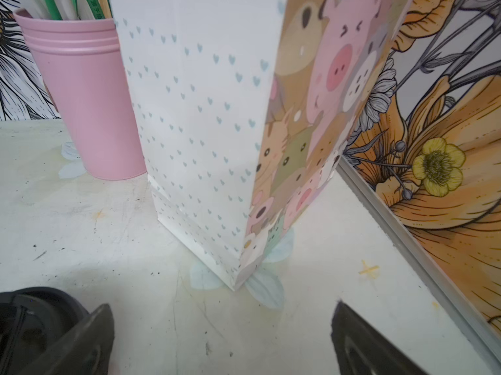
Operator: How far ahead along the tool axis is the tall patterned paper gift bag at (253,62) from the TCP? Measure in centimetres.
Robot: ~2.9 cm
Operator: is the gripper right of the tall patterned paper gift bag at (253,62)
(Y/N)
Robot: N
Operator: Give the up/down error between the gripper's forward axis and the tall patterned paper gift bag at (253,62), measured in the wrist camera view. Measure in centimetres.
Robot: 9.0 cm up
